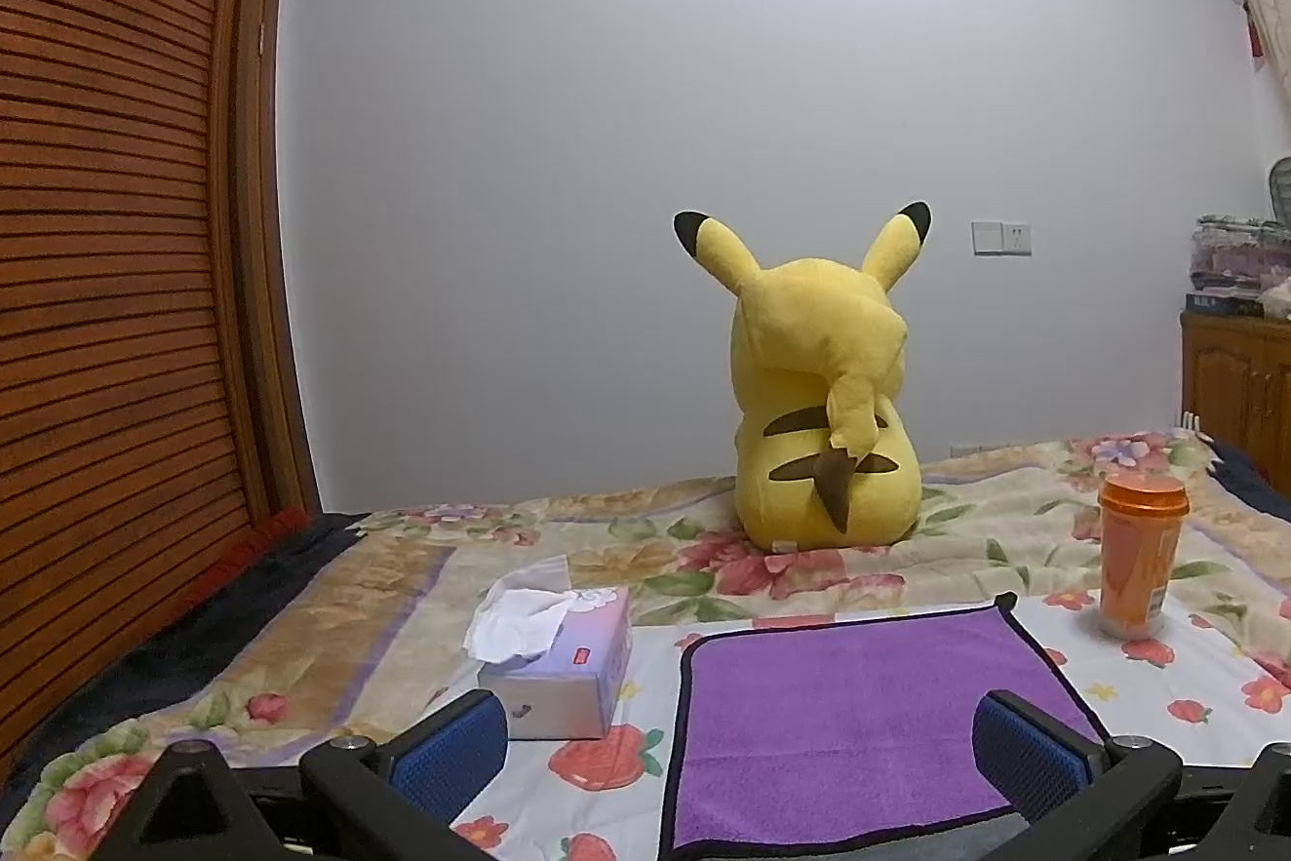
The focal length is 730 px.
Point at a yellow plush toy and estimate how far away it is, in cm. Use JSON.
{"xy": [827, 463], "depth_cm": 81.6}
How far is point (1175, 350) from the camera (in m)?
1.835
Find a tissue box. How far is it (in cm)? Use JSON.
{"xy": [562, 691], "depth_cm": 48.3}
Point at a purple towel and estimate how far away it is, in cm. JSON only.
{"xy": [833, 731], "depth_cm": 48.1}
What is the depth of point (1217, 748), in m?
0.403
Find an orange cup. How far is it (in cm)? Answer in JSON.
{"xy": [1141, 507], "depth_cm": 52.3}
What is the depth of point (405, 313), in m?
1.717
